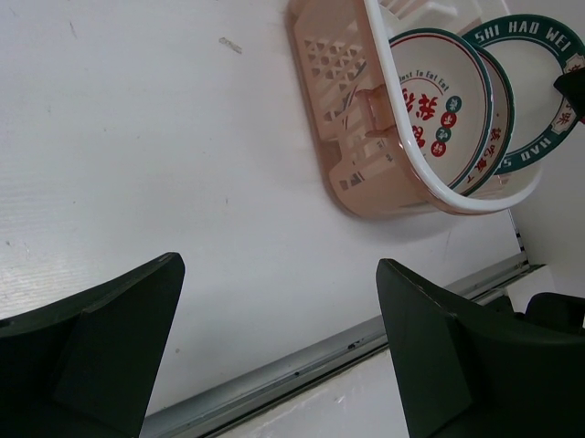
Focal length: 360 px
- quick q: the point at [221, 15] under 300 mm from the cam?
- No.
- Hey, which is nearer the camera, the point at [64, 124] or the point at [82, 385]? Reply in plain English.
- The nearer one is the point at [82, 385].
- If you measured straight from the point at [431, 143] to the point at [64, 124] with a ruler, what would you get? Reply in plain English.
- Around 377 mm, point to point.
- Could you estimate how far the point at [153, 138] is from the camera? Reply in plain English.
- The camera is 371 mm from the point at [153, 138].
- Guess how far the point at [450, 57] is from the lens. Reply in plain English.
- Estimated at 376 mm.
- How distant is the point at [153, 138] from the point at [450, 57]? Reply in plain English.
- About 323 mm.
